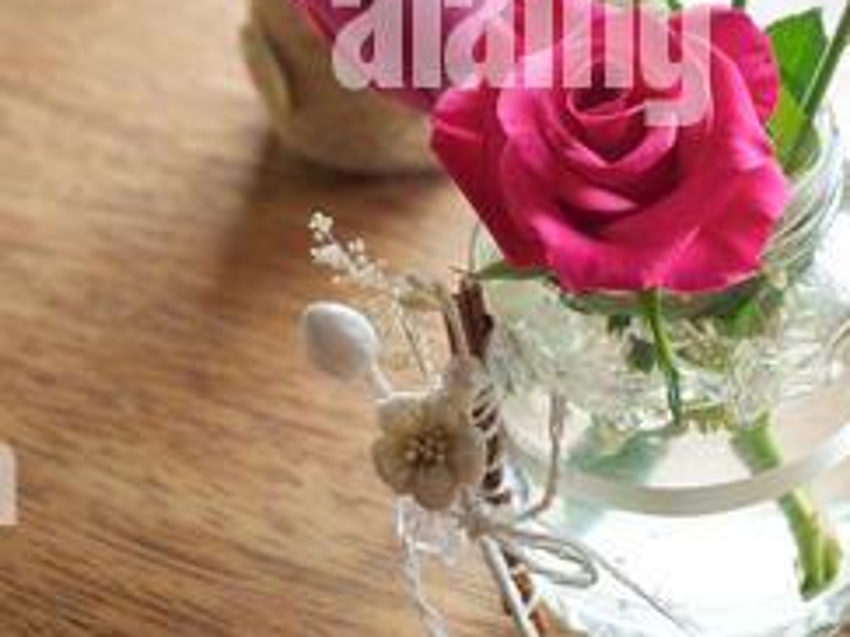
<question>Verify: width of the red rose at column 620, row 145 > 0.1 m? Answer yes or no.</question>
<answer>no</answer>
<question>What is the distance between the camera and the red rose at column 620, row 145 (m)? Digits only.</question>
<answer>0.506</answer>
